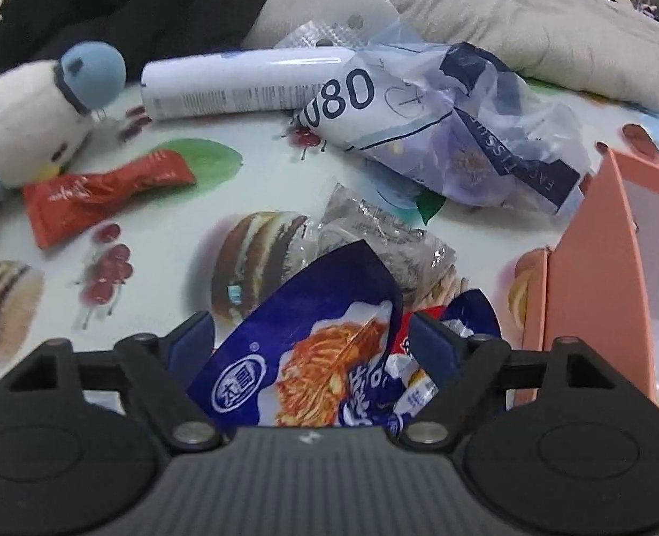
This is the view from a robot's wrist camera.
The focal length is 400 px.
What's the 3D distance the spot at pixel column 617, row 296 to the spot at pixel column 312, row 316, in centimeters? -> Approximately 13.0 centimeters.
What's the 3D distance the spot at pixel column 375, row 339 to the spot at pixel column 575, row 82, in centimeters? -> Approximately 45.8 centimeters.
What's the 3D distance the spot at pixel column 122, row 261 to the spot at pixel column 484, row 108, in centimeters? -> Approximately 27.2 centimeters.
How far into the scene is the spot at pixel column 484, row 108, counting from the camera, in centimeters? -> Its depth is about 24.1 centimeters.
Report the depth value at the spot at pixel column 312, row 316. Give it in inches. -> Maybe 6.8 inches.
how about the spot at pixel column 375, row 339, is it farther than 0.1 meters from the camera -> Yes.
